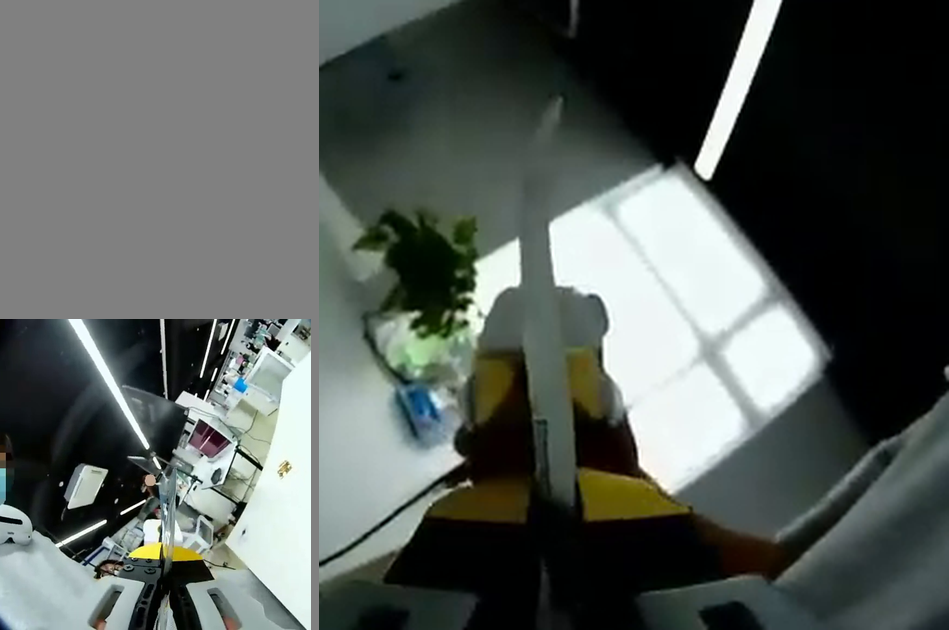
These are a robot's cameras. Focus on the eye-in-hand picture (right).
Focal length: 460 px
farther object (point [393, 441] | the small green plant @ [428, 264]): the small green plant @ [428, 264]
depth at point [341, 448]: 52 cm
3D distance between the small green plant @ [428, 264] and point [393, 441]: 52 cm
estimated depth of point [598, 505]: 9 cm
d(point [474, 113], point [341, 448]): 290 cm
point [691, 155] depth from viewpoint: 308 cm
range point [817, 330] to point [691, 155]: 147 cm
